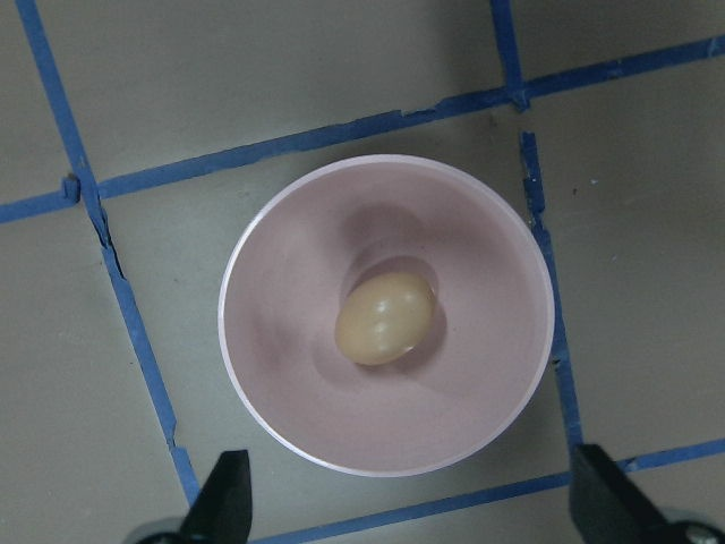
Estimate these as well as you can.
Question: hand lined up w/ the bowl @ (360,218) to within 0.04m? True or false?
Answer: False

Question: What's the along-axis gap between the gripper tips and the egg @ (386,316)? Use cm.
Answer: 9.7cm

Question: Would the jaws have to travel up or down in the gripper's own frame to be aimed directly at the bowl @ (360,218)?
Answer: Up

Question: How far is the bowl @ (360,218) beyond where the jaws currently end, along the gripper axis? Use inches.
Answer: 4.4in

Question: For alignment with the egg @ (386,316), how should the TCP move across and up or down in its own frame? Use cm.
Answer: Left by 0.2cm, up by 2.7cm

